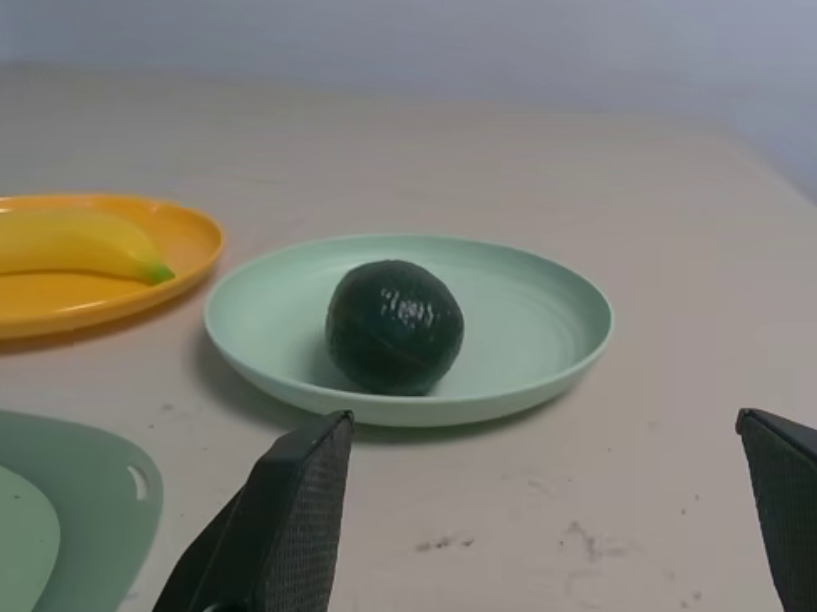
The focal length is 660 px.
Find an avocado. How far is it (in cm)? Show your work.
Location: (393, 325)
Endpoints: (324, 327), (463, 327)
Size in pixels = 463 - 324 = 139 px
Physical size ~ 5.4 cm
Distance = focal length * physical size / size in pixels = 660 * 5.4 / 139 = 25.6 cm
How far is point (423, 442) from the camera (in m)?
0.253
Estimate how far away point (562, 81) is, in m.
0.913
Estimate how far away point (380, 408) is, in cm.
23.7
